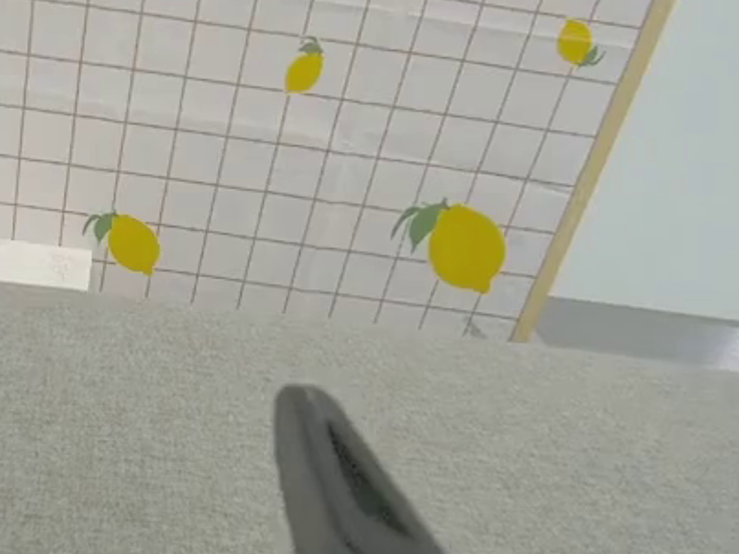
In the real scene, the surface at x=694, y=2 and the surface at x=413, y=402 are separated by 84.3 cm, point to point.
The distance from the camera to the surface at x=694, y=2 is 109.2 cm.
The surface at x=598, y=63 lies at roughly 92.6 cm from the camera.
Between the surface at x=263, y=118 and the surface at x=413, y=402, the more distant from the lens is the surface at x=263, y=118.
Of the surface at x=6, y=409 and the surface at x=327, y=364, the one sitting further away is the surface at x=327, y=364.
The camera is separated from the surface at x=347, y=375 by 38.3 cm.
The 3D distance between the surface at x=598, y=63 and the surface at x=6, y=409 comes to 74.6 cm.
